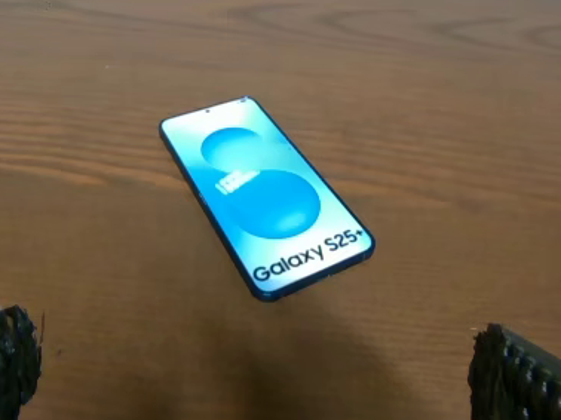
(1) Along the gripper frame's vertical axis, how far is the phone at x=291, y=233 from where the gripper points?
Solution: Down by 0.071 m
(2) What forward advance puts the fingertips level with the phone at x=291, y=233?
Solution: Approx. 0.159 m
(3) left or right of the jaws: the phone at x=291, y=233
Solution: Right
